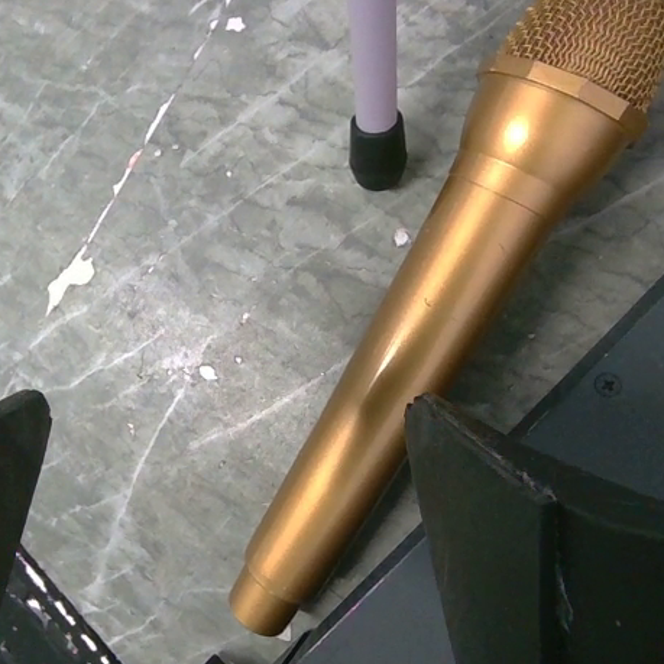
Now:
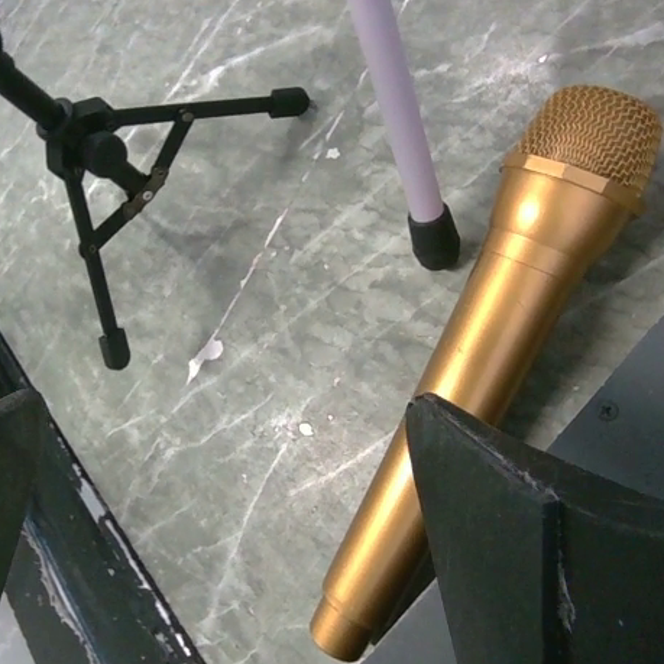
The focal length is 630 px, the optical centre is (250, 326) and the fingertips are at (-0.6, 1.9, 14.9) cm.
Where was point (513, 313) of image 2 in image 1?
[485, 255]
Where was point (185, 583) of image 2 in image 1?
[63, 547]
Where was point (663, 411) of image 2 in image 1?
out of view
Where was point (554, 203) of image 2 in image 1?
[549, 124]
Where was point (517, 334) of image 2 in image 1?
[489, 281]
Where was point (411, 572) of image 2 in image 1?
[347, 543]
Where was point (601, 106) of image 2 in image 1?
[628, 4]
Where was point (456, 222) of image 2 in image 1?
[406, 132]
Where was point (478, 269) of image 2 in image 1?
[445, 199]
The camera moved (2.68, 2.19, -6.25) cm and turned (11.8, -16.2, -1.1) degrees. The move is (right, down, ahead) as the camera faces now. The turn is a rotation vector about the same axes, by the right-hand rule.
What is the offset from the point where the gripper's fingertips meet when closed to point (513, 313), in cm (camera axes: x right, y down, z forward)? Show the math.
Match in image 1: (485, 255)
Lens distortion: small
Without the rotation = (485, 255) rotated by (-11.8, 16.2, 1.1) degrees = (719, 392)
Disparity in x = 719 - 513 = 206 px
Pixels from centre = 719 - 250 = 469 px
Depth = (focal length × move right - pixels from centre × move ahead) / disparity = (630 × 2.68 - 469 × (-6.25)) / 206 = (1688.4 - (-2931.25)) / 206 = 4619.65 / 206 = 22.4 cm
Right of the camera = (x - centre x) × depth / focal length = (513 - 250) × 22.4 / 630 = 9.4 cm
Down from the camera = (y - centre y) × depth / focal length = (313 - 326) × 22.4 / 630 = -0.5 cm
Offset = (right, down, depth) - fingertips = (9.4, -0.5, 22.4) - (-0.6, 1.9, 14.9) = (10.0, -2.4, 7.5) cm
If I closed now, would that point be between the fingertips? no
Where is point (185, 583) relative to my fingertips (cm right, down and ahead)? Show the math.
Match in image 1: (63, 547)
Lens distortion: small
Without the rotation = (63, 547) rotated by (-11.8, 16.2, 1.1) degrees = (232, 690)
Disparity in y = 690 - 583 = 107 px
Pixels from centre = 690 - 326 = 364 px
Depth = (focal length × move down - pixels from centre × move ahead) / disparity = (630 × 2.19 - 364 × (-6.25)) / 107 = (1379.7 - (-2275)) / 107 = 3654.7 / 107 = 34.2 cm
Right of the camera = (x - centre x) × depth / focal length = (185 - 250) × 34.2 / 630 = -3.5 cm
Down from the camera = (y - centre y) × depth / focal length = (583 - 326) × 34.2 / 630 = 14.0 cm
Offset = (right, down, depth) - fingertips = (-3.5, 14.0, 34.2) - (-0.6, 1.9, 14.9) = (-2.9, 12.1, 19.3) cm
If I closed now, would that point be between the fingertips? no
